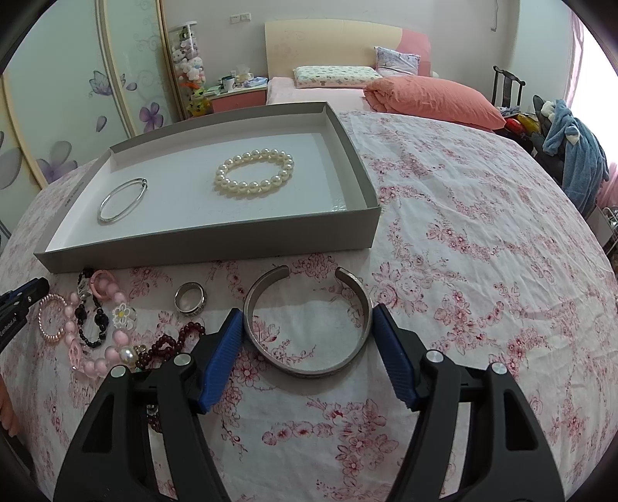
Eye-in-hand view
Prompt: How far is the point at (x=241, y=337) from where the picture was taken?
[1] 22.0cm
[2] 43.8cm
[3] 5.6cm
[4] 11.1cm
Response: 4

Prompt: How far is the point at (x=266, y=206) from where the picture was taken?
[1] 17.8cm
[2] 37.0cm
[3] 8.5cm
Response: 1

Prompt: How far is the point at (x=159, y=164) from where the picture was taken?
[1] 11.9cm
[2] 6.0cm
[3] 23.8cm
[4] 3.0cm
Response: 3

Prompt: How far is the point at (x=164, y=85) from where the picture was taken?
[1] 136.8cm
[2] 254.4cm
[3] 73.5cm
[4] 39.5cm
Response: 1

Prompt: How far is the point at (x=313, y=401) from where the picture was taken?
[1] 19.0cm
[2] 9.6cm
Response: 2

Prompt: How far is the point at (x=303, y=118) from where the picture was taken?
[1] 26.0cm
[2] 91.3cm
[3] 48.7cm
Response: 1

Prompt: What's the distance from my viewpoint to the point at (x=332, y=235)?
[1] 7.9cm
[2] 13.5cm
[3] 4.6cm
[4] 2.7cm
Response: 2

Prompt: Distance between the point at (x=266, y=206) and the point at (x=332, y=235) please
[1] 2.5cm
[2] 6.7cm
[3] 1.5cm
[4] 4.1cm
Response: 2

